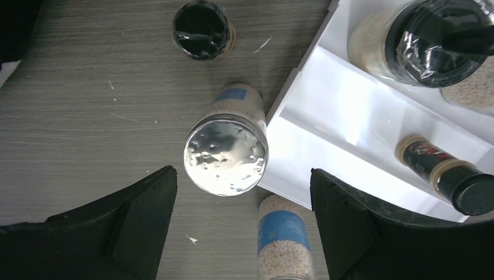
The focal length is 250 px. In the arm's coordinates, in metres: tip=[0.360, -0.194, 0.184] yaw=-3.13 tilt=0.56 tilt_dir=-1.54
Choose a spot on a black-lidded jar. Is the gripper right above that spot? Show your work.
Black-lidded jar: at (463, 185)
Where the gripper would land: (243, 160)
Gap right in the picture: about 0.188 m
Gap up in the picture: about -0.039 m
Picture right, in the arm's axes = (cos(yaw), sin(yaw)) = (cos(-3.13), sin(-3.13)) = (-1.000, -0.012)
Picture up, in the arm's axes = (-sin(yaw), cos(yaw)) = (0.012, -1.000)
Move = gap right * picture right + gap up * picture up = 0.188 * (-1.000, -0.012) + (-0.039) * (0.012, -1.000) = (-0.188, 0.037) m
Target = tip + move = (0.360, -0.194) + (-0.188, 0.037) = (0.172, -0.157) m
Distance to move = sqrt((-0.188)^2 + 0.037^2) = 0.192 m
Lined up (within 0.02 m)? 0.192 >= 0.02, so no
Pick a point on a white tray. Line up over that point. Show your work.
White tray: at (342, 116)
Where the gripper would land: (243, 160)
Gap right in the picture: about 0.115 m
Gap up in the picture: about -0.002 m
Picture right, in the arm's axes = (cos(yaw), sin(yaw)) = (cos(-3.13), sin(-3.13)) = (-1.000, -0.012)
Picture up, in the arm's axes = (-sin(yaw), cos(yaw)) = (0.012, -1.000)
Move = gap right * picture right + gap up * picture up = 0.115 * (-1.000, -0.012) + (-0.002) * (0.012, -1.000) = (-0.115, 0.001) m
Target = tip + move = (0.360, -0.194) + (-0.115, 0.001) = (0.245, -0.193) m
Distance to move = sqrt((-0.115)^2 + 0.001^2) = 0.115 m
Lined up before moving (within 0.02 m)? 0.115 >= 0.02, so no
